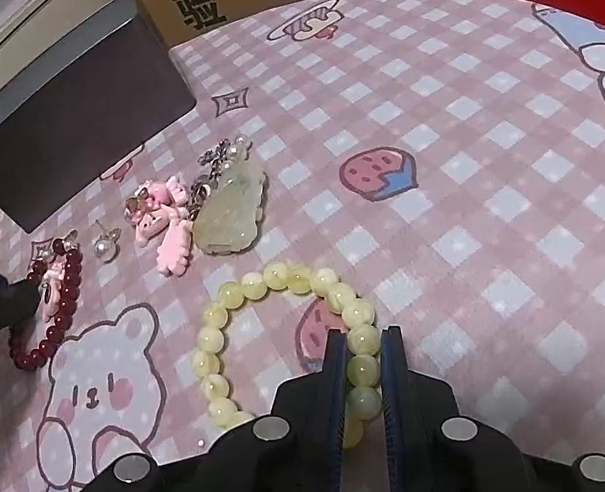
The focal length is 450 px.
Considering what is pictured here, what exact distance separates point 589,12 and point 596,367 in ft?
3.821

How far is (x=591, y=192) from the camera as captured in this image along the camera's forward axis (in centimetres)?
12.9

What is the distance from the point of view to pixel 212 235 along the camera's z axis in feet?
0.575

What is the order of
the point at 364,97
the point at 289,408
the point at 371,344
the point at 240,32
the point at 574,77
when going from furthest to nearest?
the point at 240,32 → the point at 364,97 → the point at 574,77 → the point at 371,344 → the point at 289,408

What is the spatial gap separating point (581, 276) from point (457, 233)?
43mm

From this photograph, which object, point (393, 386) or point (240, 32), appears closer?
point (393, 386)

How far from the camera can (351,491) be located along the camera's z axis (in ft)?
0.359

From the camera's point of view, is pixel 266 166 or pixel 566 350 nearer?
pixel 566 350

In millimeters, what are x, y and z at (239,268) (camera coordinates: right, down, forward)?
(-24, 9, 169)

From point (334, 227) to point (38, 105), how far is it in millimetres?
180

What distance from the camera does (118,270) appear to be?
197 mm

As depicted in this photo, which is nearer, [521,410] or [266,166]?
[521,410]

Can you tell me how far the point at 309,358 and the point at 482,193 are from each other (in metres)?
0.081

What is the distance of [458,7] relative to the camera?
8.66 inches

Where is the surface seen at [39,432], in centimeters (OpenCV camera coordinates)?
(-11.8, 8.1, 16.2)

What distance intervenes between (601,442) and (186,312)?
14.6 cm

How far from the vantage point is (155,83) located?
0.767 feet

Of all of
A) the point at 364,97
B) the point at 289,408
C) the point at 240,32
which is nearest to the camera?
the point at 289,408

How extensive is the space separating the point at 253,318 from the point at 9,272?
0.190 m

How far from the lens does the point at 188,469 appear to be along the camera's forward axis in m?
0.073

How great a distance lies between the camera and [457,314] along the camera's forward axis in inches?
4.99

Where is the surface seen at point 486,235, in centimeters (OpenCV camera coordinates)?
(5.9, -0.3, 13.7)

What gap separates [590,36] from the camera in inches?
6.71
